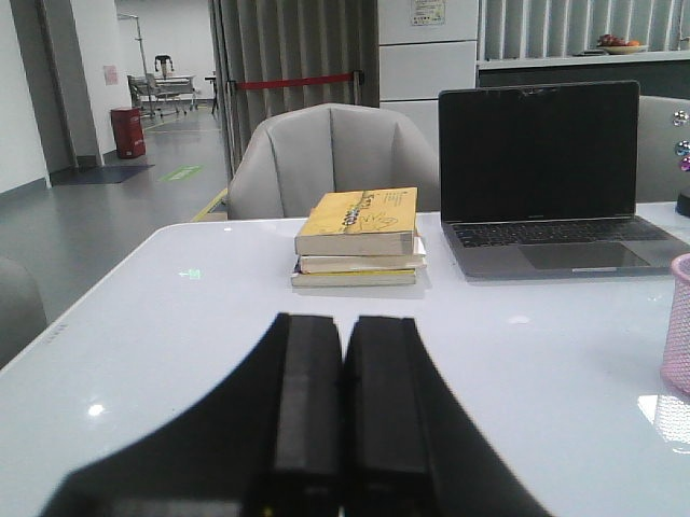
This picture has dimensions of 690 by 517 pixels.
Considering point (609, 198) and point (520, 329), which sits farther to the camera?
point (609, 198)

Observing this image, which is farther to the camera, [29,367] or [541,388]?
[29,367]

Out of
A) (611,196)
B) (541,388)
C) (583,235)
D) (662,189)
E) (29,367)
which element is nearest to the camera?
(541,388)

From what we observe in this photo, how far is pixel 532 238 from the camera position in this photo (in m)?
0.748

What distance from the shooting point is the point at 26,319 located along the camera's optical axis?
0.730 meters

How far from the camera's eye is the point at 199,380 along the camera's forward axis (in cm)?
47.5

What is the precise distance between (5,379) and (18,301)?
10.37 inches

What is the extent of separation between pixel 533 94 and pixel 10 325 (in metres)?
0.802

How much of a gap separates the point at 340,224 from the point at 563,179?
15.04 inches

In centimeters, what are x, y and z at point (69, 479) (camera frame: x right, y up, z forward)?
(-3.2, -2.9, 6.2)

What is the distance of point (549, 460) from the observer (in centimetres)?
36.4

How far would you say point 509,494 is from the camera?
68 millimetres

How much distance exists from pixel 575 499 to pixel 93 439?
34.5 cm

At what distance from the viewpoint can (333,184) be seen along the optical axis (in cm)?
121.2

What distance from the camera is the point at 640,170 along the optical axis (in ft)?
3.619

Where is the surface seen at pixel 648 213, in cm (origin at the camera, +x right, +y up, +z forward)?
(48.8, 3.4, 86.1)

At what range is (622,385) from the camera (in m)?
0.438

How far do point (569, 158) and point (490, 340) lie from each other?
429 millimetres

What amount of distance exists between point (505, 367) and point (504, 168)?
1.414 feet

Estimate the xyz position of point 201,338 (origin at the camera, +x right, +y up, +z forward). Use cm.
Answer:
(-15.0, -10.8, 54.9)

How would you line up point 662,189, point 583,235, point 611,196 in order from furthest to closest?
point 662,189, point 611,196, point 583,235

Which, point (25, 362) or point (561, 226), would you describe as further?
point (561, 226)

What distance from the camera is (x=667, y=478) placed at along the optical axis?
0.343 metres
